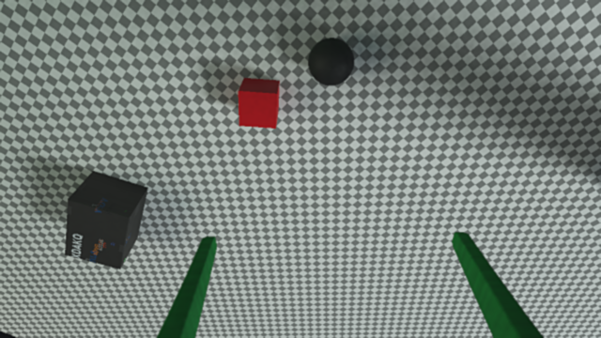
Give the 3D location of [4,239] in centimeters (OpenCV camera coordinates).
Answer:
(-38.0, 9.1, 46.0)

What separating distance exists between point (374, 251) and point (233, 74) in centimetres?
28.0

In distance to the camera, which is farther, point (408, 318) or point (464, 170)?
point (408, 318)

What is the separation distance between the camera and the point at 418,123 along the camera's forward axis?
361 millimetres

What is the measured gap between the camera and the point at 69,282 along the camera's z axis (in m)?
0.504

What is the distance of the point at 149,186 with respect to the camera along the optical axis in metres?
0.409

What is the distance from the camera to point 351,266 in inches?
18.80

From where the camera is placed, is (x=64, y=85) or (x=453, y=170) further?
(x=453, y=170)

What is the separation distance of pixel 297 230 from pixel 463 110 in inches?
9.08

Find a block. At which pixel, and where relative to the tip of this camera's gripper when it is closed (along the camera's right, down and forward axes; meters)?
(258, 102), offset (-0.049, -0.084, 0.183)

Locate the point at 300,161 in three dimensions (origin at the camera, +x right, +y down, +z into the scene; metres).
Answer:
(-0.001, -0.008, 0.388)

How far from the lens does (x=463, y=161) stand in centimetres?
38.5

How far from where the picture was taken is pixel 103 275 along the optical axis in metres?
0.495

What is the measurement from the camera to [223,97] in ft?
1.143

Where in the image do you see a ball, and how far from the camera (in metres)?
(331, 61), 0.289 metres

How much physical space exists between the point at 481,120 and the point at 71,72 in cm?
39.8

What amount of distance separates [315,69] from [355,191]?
0.163m

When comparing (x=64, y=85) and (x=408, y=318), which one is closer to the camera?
(x=64, y=85)

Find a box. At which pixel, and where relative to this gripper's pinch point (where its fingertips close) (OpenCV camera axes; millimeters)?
(104,220), offset (-214, 27, 238)

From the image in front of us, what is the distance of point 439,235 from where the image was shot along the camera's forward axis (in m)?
0.444
